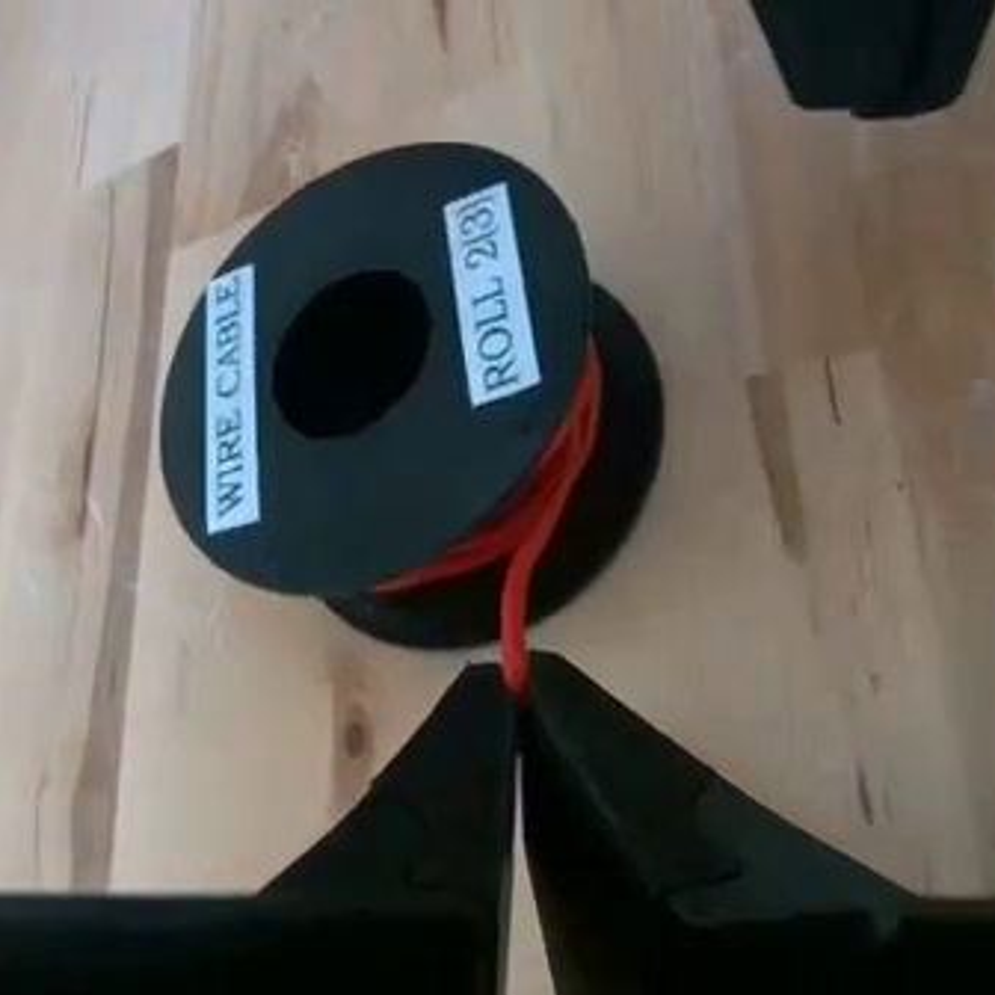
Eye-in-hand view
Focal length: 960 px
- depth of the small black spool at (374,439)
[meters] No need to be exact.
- 0.12 m or so.
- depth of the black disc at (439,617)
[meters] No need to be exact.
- 0.15 m or so.
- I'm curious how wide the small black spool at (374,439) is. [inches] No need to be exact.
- It measures about 3 in.
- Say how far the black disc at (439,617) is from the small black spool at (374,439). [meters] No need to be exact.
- Approximately 0.04 m.
